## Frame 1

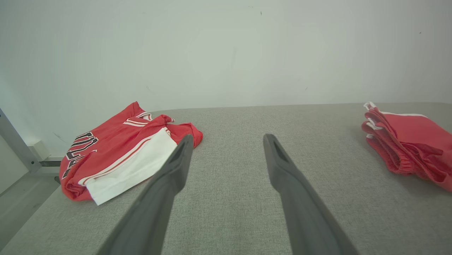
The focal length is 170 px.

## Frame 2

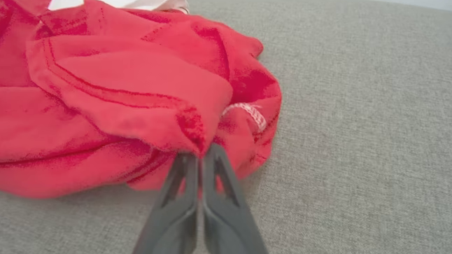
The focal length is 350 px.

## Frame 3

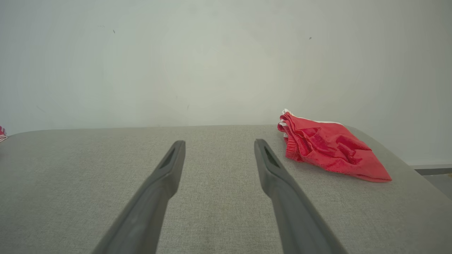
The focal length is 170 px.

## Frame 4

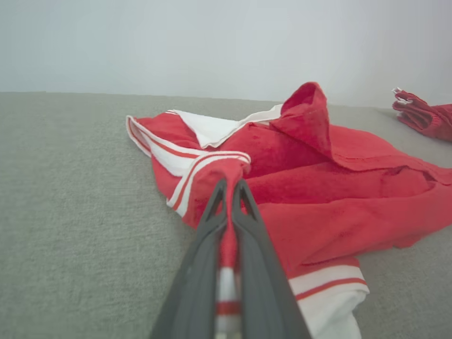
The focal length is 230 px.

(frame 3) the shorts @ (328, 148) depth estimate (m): 0.271
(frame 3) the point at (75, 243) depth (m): 0.199
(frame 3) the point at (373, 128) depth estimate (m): 0.602
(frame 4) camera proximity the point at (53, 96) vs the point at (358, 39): point at (53, 96)
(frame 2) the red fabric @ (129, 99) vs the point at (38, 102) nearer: red fabric @ (129, 99)
